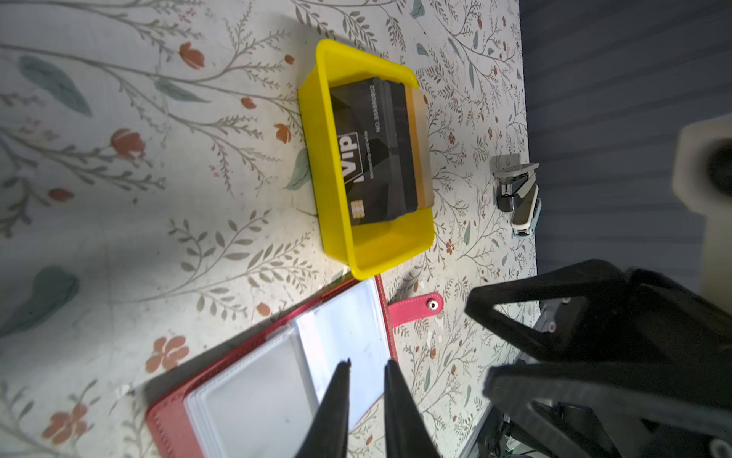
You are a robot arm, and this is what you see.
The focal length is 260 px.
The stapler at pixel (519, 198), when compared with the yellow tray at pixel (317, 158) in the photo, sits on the right.
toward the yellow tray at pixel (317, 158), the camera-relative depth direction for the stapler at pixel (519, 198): closer
